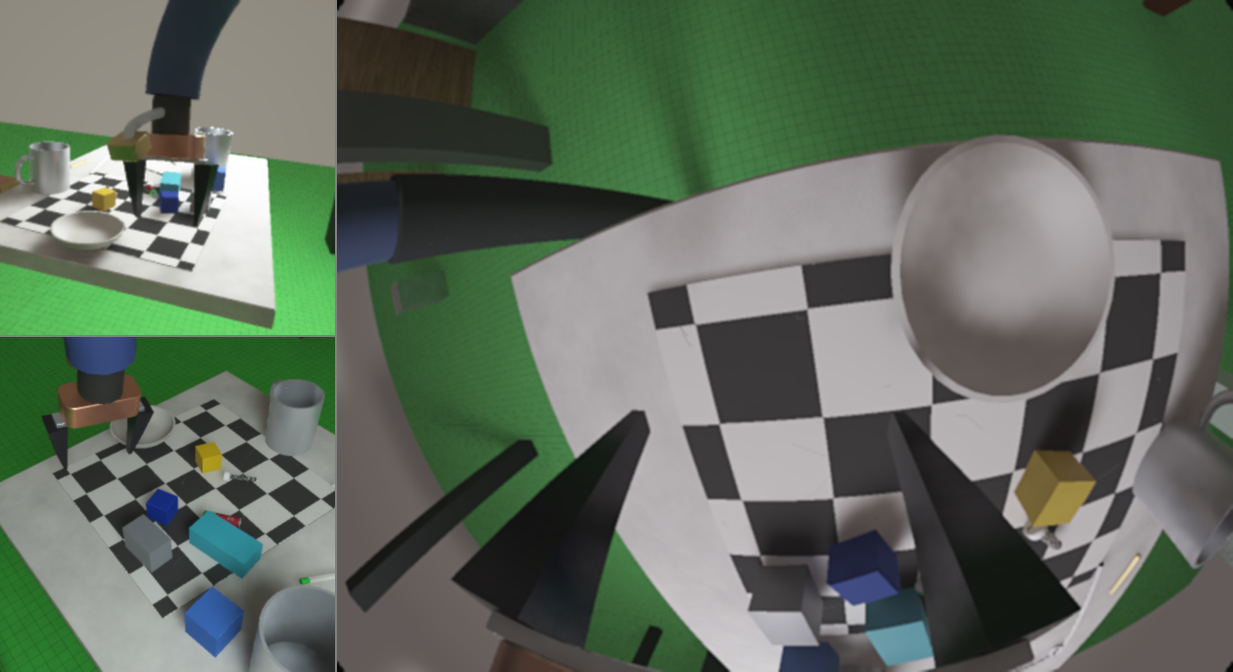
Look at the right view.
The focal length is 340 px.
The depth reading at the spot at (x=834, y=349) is 15 cm.
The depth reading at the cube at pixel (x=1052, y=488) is 12 cm.
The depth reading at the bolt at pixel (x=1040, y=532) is 15 cm.
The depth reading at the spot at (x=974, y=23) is 72 cm.
